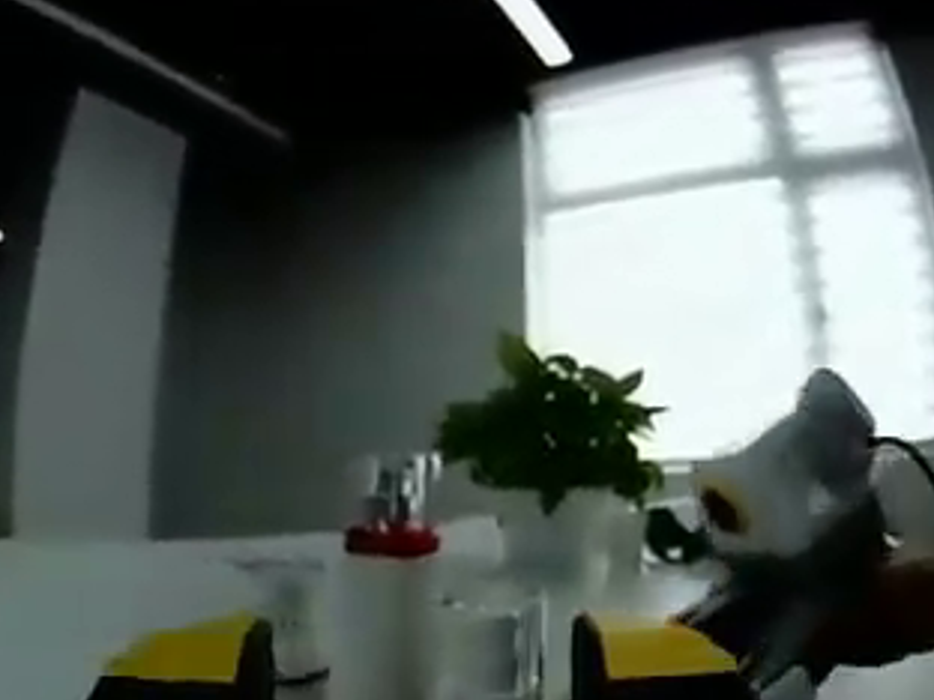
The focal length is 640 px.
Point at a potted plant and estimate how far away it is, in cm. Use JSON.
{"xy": [546, 441], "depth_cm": 94.1}
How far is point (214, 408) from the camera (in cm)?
348.9
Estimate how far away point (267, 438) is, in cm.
322.8
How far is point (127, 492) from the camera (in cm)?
273.7
